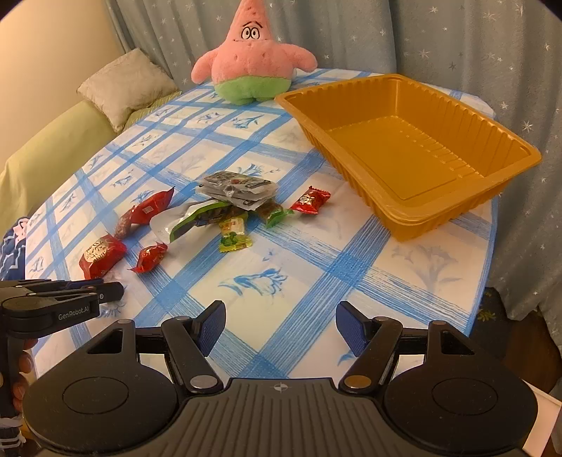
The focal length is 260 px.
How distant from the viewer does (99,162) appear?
503 mm

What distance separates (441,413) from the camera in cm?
4.0

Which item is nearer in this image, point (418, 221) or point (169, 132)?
point (418, 221)

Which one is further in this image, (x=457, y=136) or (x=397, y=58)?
(x=397, y=58)

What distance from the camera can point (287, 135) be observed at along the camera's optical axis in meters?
0.36

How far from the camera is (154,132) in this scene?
0.52 meters

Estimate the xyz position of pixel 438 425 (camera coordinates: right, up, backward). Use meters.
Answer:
(0.032, -0.037, -0.037)

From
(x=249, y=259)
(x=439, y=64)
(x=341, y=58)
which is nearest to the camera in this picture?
(x=249, y=259)

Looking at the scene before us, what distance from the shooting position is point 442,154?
0.27 metres

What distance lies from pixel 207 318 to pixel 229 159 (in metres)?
0.30

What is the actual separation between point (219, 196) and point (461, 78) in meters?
0.63

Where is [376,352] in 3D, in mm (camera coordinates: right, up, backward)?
(29, -33, -70)

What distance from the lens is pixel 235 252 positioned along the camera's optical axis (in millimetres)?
243

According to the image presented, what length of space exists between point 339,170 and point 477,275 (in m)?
0.18

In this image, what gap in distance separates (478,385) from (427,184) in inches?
9.85

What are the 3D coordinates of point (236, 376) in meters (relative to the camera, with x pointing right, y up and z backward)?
(-0.031, -0.095, -0.168)

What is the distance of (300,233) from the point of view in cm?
24.3

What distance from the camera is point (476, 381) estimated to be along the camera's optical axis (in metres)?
0.05

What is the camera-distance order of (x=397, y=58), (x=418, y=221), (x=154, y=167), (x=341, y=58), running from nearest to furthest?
(x=418, y=221), (x=154, y=167), (x=397, y=58), (x=341, y=58)

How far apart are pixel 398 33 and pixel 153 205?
27.19 inches

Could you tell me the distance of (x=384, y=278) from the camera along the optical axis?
0.641 feet

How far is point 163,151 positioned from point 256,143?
0.643 feet

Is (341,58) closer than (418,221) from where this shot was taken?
No
